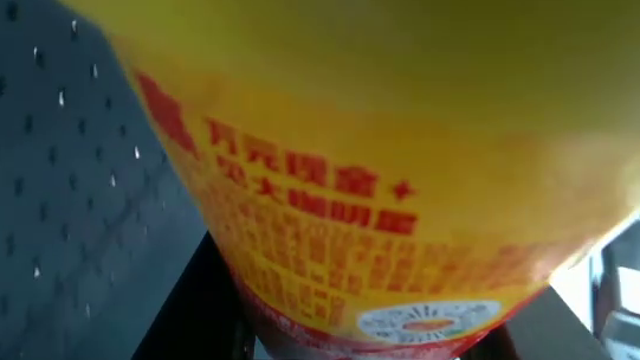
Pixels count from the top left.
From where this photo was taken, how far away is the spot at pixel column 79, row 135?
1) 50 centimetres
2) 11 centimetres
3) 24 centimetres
3
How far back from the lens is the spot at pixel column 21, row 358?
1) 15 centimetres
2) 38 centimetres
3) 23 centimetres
3
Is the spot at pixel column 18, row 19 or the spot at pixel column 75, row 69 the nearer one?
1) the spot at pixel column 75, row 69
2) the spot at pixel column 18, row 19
2
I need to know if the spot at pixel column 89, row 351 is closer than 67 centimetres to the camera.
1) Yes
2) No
1
